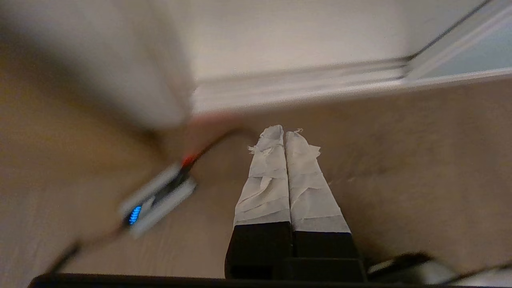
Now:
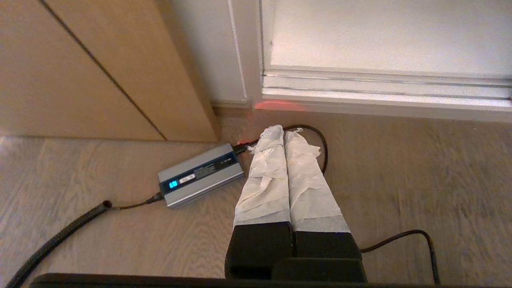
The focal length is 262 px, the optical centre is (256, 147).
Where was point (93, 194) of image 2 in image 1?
[57, 236]
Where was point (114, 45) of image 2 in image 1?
[51, 144]
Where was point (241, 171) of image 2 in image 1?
[194, 186]
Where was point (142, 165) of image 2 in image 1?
[97, 199]
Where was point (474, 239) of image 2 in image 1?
[376, 192]
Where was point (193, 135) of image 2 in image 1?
[141, 164]
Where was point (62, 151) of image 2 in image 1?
[2, 206]
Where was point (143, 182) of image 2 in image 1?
[105, 215]
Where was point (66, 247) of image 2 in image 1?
out of view
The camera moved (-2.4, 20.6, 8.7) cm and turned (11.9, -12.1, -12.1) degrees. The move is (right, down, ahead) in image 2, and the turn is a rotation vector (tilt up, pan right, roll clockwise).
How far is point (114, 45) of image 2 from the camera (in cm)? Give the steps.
Match in image 1: (51, 144)
Lens distortion: small
Without the rotation = (51, 144) rotated by (-11.9, 12.1, 12.1) degrees = (127, 163)
Parallax in y = 163 − 45 = 118 px
Pixels from centre = 163 − 147 = 16 px
Depth = (focal length × move down − pixels from centre × move ahead) ÷ parallax = (262 × 20.6 − 16 × 8.7) ÷ 118 = (5397.2 − 139.2) ÷ 118 = 5258 ÷ 118 = 44.6 cm
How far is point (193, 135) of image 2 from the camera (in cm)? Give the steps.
Match in image 1: (141, 164)
Lens distortion: small
Without the rotation = (141, 164) rotated by (-11.9, 12.1, 12.1) degrees = (193, 199)
Parallax in y = 199 − 135 = 64 px
Pixels from centre = 199 − 147 = 52 px
Depth = (focal length × move down − pixels from centre × move ahead) ÷ parallax = (262 × 20.6 − 52 × 8.7) ÷ 64 = (5397.2 − 452.4) ÷ 64 = 4944.8 ÷ 64 = 77.3 cm
